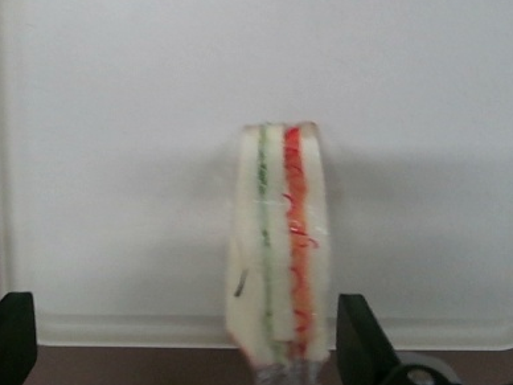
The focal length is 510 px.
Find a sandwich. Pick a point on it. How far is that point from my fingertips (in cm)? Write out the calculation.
Where the fingertips would meet: pixel (190, 301), depth ≈ 16.3 cm
Sandwich: pixel (280, 249), depth ≈ 27.1 cm
Forward = object depth − fingertip depth = 27.1 − 16.3 = 10.8 cm
Right of the fingertips ≈ 4.0 cm
Down from the fingertips ≈ 0.7 cm
Straight-line distance = √(forward² + right² + down²) = √(10.8² + 4.0² + 0.7²) = 11.5 cm
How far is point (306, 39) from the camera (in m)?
0.33
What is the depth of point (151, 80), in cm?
33.3
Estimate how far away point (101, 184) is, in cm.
34.3
